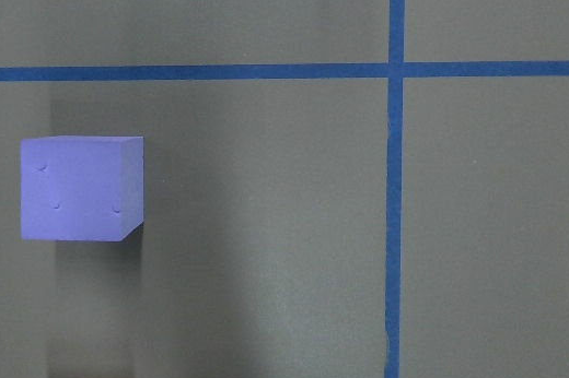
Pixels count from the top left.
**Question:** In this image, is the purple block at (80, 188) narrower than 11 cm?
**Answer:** Yes.

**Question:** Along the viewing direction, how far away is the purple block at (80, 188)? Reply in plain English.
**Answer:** The purple block at (80, 188) is at a depth of 11.7 in.

